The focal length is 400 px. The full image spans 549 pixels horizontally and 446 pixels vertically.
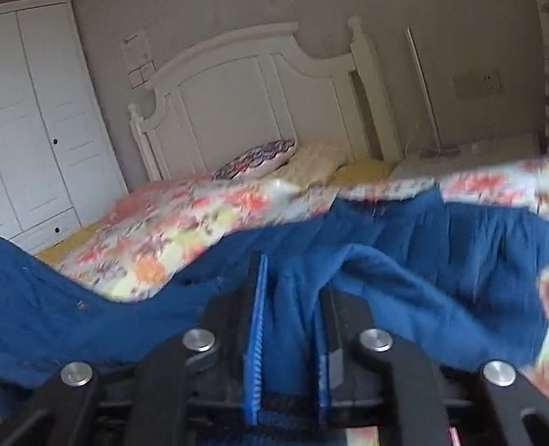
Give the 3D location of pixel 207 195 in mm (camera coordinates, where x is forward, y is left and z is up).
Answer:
(979, 163, 67)

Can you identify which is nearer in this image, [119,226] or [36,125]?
[119,226]

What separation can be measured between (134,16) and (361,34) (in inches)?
56.38

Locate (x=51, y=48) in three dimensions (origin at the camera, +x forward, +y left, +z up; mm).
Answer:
(2217, 1521, 1109)

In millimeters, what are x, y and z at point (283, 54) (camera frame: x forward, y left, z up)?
(1567, -36, 696)

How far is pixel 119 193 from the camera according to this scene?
2685 mm

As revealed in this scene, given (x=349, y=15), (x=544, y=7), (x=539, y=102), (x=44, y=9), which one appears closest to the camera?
(x=544, y=7)

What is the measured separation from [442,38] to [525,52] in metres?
0.306

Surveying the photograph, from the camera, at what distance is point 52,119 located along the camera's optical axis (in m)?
2.276

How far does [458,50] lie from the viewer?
3.942 feet

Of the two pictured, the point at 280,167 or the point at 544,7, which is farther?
the point at 280,167

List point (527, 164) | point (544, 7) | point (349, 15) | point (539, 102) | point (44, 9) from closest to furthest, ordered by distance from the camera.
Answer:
point (527, 164) < point (544, 7) < point (539, 102) < point (349, 15) < point (44, 9)

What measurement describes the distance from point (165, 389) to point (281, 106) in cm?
170.6

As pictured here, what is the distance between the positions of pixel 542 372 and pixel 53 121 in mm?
2723

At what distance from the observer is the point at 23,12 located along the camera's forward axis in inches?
79.56

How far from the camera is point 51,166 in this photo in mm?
2292

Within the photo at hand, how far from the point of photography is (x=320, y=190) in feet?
2.988

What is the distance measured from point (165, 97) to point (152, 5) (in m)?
0.534

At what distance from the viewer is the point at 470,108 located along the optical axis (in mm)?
1273

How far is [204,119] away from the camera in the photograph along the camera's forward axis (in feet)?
6.492

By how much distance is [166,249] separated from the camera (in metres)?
0.799

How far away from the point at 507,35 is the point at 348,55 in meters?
0.609

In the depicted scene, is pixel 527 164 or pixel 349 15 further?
pixel 349 15
